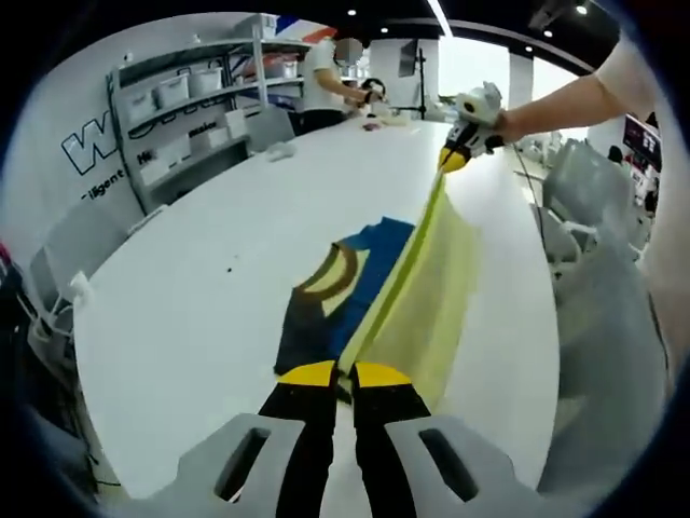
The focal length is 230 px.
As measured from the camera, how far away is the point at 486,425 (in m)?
0.17

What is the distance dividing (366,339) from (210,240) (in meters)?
0.49

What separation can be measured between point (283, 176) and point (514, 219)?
716 millimetres

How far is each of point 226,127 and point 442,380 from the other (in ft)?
8.22

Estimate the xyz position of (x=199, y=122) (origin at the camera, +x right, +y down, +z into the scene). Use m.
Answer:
(-1.690, -1.534, 1.835)

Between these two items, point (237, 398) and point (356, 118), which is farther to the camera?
point (356, 118)

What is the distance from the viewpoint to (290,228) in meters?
0.48

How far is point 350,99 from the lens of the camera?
58.23 inches

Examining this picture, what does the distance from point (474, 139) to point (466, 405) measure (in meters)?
0.41

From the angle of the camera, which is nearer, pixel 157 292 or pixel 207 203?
pixel 157 292

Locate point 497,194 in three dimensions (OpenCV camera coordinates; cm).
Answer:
(44.9, -19.3, 57.2)

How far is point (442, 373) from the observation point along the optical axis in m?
0.23

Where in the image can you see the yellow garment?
(426, 286)

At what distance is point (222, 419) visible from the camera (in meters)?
0.20

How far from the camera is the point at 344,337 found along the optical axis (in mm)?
281

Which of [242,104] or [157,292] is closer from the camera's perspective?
[157,292]

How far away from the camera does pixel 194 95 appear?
125.8 cm

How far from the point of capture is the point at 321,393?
7.5 cm
